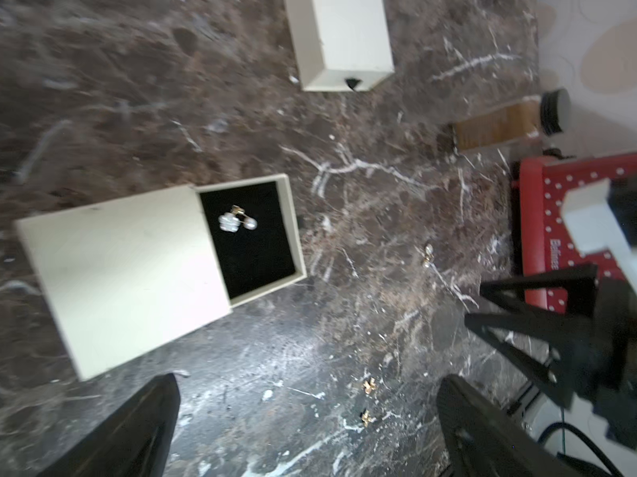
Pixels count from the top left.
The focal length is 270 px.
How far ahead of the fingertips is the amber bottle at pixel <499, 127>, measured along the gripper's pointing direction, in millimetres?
267 mm.
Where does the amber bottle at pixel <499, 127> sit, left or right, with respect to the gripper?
Right.
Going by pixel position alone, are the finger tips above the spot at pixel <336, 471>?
Yes.
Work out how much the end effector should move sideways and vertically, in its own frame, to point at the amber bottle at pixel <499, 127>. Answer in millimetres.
Right 224 mm, then up 56 mm.
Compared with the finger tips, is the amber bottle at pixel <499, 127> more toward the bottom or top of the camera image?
Top.
